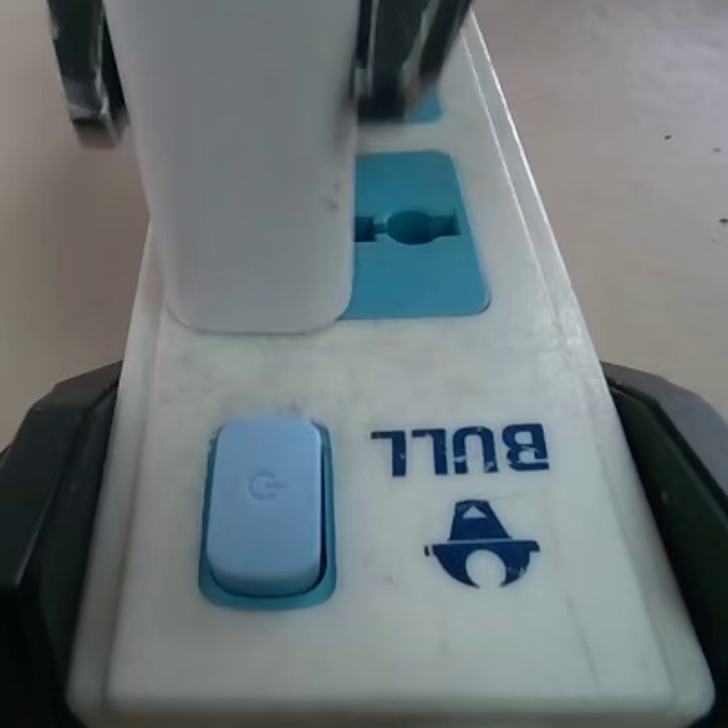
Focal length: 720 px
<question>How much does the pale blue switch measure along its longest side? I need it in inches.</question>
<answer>Around 0.7 inches long.</answer>
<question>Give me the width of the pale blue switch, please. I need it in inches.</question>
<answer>About 0.4 inches.</answer>
